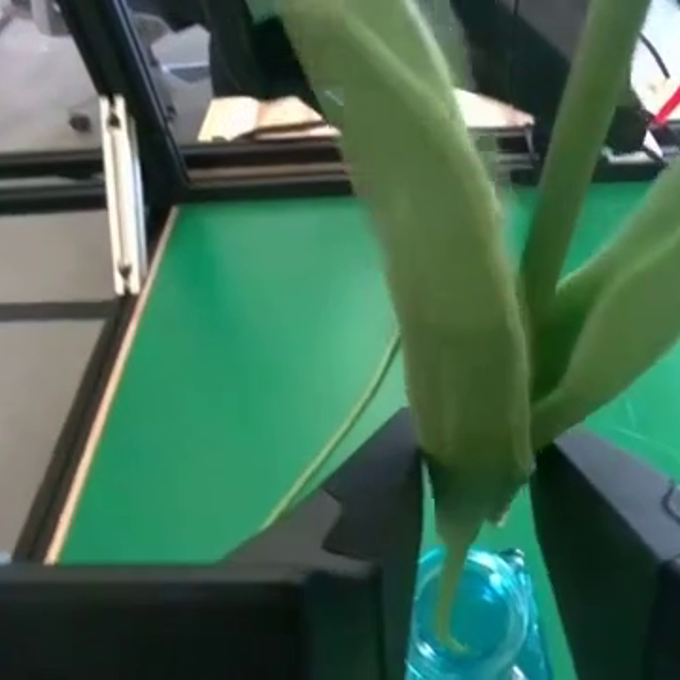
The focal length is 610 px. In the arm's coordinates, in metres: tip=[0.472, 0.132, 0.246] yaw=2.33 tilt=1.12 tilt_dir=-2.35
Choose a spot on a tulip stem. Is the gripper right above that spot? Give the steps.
Tulip stem: pixel (575, 153)
Spot straight below the gripper: (492, 438)
Offset right in the image ≈ 0.010 m
Offset up in the image ≈ 0.006 m
Image right, in the arm's axes = (cos(yaw), sin(yaw)) = (cos(2.33), sin(2.33)) = (-0.688, 0.725)
Image up, in the arm's axes = (-sin(yaw), cos(yaw)) = (-0.725, -0.688)
Move = offset right * image right + offset up * image up = 0.010 * (-0.688, 0.725) + 0.006 * (-0.725, -0.688) = (-0.011, 0.003) m
Goal = tip + move = (0.472, 0.132) + (-0.011, 0.003) = (0.461, 0.135) m
Length of the move = sqrt((-0.011)^2 + 0.003^2) = 0.011 m
Lined up (within 0.02 m)? 0.011 < 0.02, so yes
